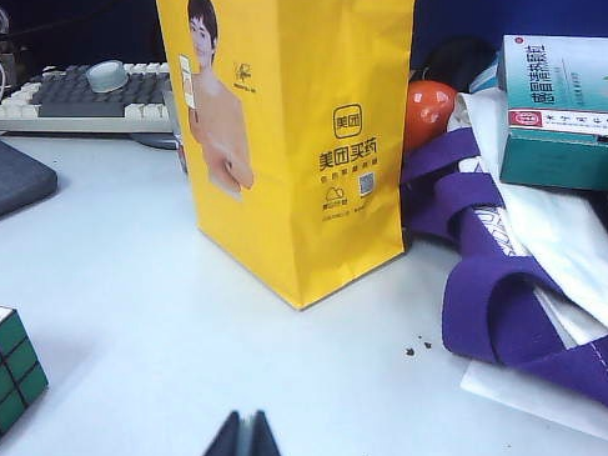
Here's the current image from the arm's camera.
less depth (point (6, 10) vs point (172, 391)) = Point (172, 391)
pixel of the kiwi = Not found
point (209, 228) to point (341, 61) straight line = 19.5 cm
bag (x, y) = (286, 91)
